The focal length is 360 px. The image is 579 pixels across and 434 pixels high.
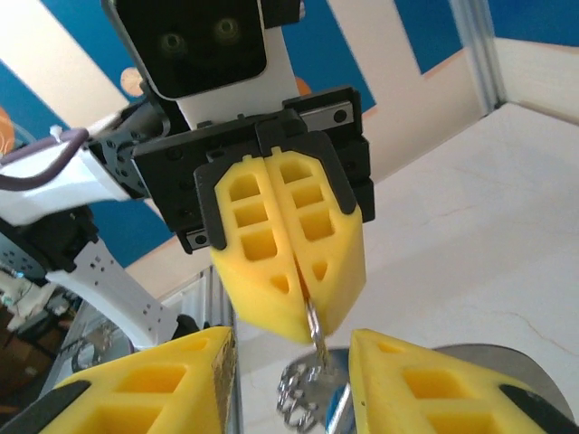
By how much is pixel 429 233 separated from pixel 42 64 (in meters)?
0.736

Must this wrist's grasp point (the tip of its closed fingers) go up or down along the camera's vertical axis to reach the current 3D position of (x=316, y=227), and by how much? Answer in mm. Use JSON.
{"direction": "up", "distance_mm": 30}

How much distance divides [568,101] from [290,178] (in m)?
0.703

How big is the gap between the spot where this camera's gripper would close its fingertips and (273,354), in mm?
541

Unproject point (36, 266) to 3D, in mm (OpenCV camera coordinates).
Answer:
(-279, 55, 391)

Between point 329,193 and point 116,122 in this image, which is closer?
point 329,193

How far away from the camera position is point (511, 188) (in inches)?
22.66

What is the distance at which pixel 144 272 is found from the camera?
0.875 meters

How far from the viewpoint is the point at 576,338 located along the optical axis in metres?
0.386

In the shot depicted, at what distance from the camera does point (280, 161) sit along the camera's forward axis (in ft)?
0.422

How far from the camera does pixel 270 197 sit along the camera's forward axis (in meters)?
0.120

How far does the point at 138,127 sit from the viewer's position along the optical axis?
9.70 inches

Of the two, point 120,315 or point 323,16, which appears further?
point 323,16

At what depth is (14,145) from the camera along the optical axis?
678mm

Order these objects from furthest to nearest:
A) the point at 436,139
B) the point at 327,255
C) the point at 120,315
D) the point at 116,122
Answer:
the point at 436,139 → the point at 120,315 → the point at 116,122 → the point at 327,255

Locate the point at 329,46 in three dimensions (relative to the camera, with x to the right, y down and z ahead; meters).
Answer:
(0.081, -0.330, 0.684)

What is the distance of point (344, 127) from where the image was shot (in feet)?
0.535

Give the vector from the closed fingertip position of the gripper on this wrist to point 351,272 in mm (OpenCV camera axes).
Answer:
(19, -16, 18)

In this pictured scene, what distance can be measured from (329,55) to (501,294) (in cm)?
51.6

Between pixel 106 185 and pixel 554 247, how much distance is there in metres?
0.539

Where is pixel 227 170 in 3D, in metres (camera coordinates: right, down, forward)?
(-0.022, -0.017, 0.130)

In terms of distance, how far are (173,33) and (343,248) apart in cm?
8.7

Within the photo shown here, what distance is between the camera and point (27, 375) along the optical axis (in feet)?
8.384

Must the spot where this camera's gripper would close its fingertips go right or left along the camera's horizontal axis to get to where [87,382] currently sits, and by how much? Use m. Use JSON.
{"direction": "left", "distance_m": 0.038}

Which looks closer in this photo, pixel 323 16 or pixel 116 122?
pixel 116 122

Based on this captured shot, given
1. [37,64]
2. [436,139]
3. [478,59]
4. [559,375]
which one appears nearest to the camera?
[559,375]

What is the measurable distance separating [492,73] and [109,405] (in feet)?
2.912
